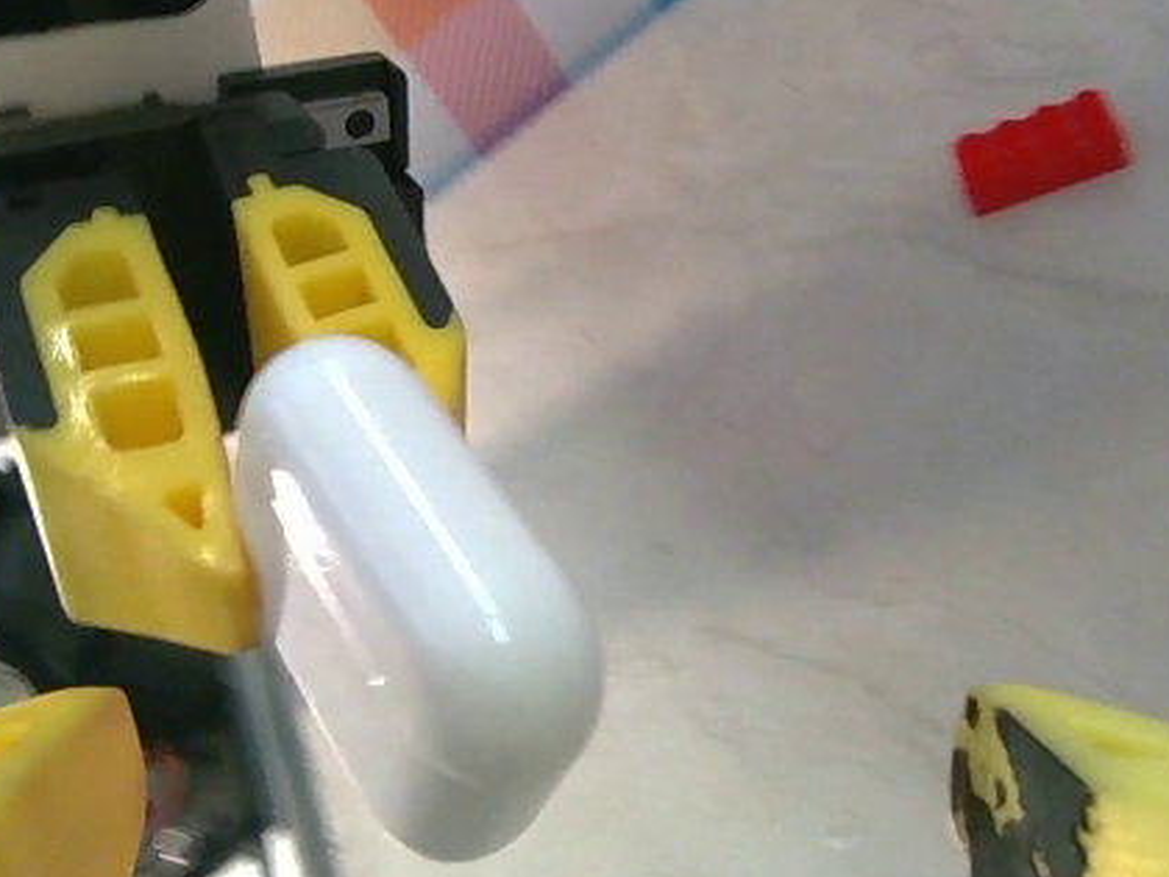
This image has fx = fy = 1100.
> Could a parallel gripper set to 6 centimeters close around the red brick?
Yes.
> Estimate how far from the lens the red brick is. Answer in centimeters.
44.9
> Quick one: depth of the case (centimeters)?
10.8
